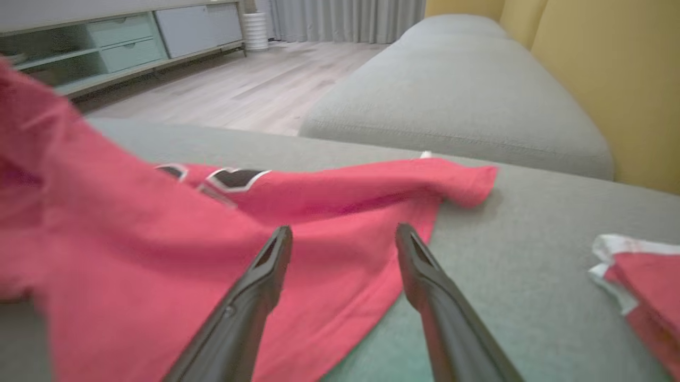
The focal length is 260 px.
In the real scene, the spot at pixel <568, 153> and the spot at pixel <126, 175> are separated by 52.6 cm, point to point.
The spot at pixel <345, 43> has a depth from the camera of 319.1 cm.
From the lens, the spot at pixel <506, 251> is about 17.5 cm away.
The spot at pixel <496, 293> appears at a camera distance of 15.0 cm.
